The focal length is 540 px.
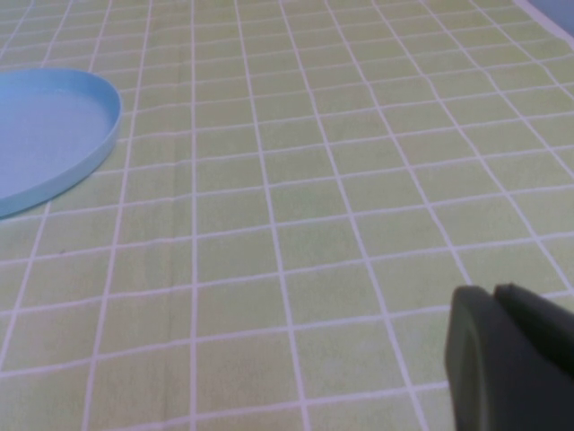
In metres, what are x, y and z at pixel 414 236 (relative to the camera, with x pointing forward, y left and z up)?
(0.324, -0.077, -0.006)

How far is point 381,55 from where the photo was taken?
503mm

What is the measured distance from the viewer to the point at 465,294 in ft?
0.368

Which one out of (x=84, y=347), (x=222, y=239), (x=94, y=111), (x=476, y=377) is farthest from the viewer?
(x=94, y=111)

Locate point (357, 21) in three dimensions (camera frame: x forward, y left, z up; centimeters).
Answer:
(56.4, -7.4, 21.2)

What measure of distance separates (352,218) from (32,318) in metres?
0.192

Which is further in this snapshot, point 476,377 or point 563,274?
point 563,274

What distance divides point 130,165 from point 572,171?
303 mm

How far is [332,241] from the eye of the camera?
325 mm

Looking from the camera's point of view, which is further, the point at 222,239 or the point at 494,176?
the point at 494,176

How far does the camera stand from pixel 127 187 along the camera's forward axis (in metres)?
0.378

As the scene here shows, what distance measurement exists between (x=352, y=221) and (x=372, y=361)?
0.332 ft

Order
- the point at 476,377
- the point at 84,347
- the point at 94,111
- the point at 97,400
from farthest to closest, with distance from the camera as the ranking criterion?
the point at 94,111, the point at 84,347, the point at 97,400, the point at 476,377

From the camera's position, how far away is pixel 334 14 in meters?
0.580

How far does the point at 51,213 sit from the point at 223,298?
0.476 ft

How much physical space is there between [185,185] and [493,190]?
0.204 m

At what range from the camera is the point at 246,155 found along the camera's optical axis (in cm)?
39.8

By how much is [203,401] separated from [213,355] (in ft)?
0.083

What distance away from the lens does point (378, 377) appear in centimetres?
25.6

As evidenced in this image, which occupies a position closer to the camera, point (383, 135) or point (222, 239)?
point (222, 239)

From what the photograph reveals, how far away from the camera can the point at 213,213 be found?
13.84 inches

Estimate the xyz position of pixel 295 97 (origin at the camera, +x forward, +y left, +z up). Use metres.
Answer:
(0.456, -0.009, 0.109)

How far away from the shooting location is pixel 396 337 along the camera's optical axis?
272 millimetres
